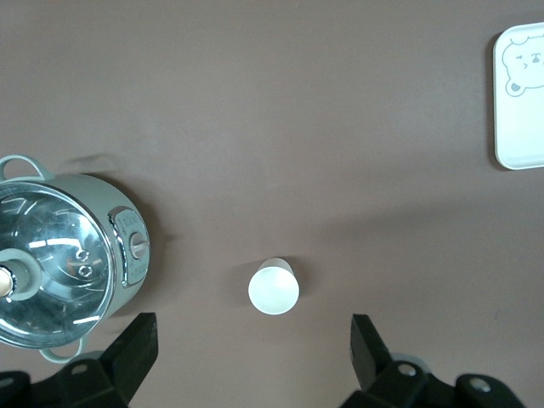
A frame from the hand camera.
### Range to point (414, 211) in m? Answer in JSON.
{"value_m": 0.561}

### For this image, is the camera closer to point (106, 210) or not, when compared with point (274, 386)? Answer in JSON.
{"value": true}

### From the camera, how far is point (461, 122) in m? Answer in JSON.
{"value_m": 0.538}

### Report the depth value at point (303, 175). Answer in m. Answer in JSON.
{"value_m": 0.559}

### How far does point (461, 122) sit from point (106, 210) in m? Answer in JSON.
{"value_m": 0.572}

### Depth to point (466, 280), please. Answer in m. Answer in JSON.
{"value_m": 0.574}

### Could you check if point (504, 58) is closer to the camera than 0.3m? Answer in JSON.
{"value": false}

